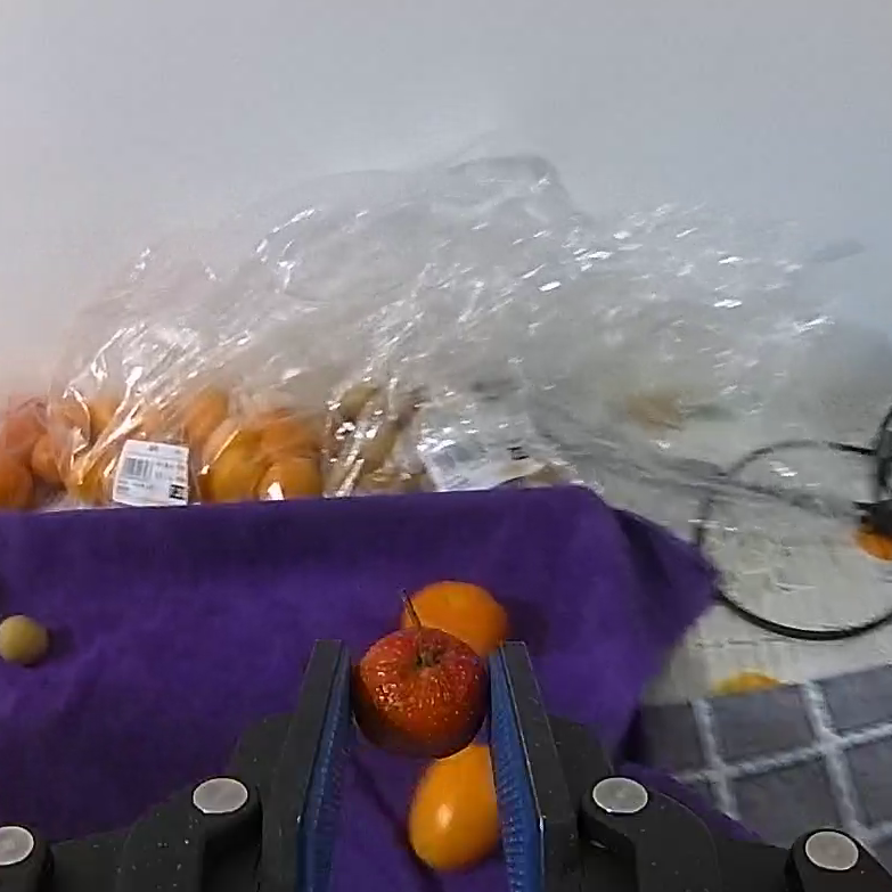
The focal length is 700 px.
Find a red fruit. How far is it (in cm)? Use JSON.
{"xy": [420, 682], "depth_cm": 11.0}
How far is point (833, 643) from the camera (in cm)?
24.7
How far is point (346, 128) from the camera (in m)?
0.36
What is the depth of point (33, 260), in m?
0.42
